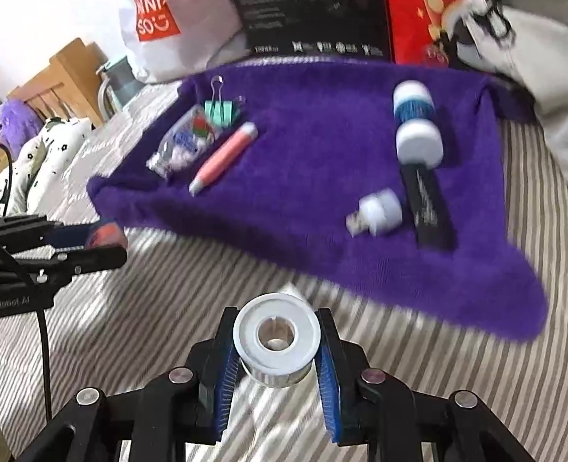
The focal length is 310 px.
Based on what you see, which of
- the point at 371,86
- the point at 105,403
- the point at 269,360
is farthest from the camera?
the point at 371,86

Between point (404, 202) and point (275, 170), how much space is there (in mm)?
110

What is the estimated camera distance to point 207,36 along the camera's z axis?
377 millimetres

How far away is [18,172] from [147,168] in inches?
45.01

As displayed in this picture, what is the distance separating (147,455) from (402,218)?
0.603ft

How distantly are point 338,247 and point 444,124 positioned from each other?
0.171 m

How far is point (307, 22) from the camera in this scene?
0.333 m

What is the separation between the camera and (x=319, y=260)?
0.181 meters

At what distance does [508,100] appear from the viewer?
0.211 metres

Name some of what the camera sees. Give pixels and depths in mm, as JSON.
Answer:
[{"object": "green clip", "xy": [223, 110], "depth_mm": 310}, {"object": "white tape roll", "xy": [277, 341], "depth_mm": 100}]

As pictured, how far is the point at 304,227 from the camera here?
17.7 centimetres

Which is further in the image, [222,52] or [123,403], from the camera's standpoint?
[222,52]

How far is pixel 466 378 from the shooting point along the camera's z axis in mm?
137

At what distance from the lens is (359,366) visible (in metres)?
0.080

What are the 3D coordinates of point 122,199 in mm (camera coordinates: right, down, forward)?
(-144, -29, 248)

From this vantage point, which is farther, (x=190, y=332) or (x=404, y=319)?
(x=190, y=332)

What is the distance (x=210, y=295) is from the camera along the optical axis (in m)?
0.211

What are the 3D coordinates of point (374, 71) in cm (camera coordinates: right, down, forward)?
(9.0, -15.8, 26.8)
